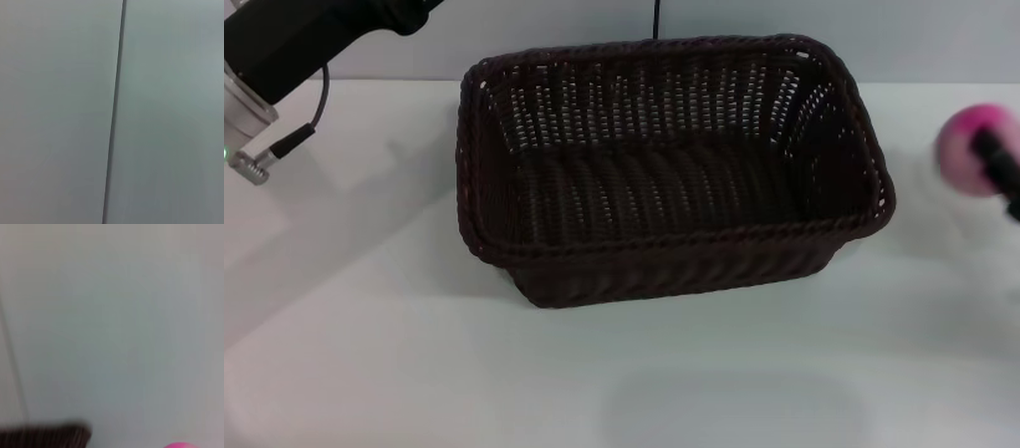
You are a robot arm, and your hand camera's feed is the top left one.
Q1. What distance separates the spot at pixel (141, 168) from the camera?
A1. about 0.397m

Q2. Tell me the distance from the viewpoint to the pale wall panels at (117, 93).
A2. about 0.378m

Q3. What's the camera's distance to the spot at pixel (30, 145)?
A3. about 0.300m

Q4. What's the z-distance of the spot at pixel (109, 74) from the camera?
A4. about 0.372m

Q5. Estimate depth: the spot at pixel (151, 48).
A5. about 0.424m

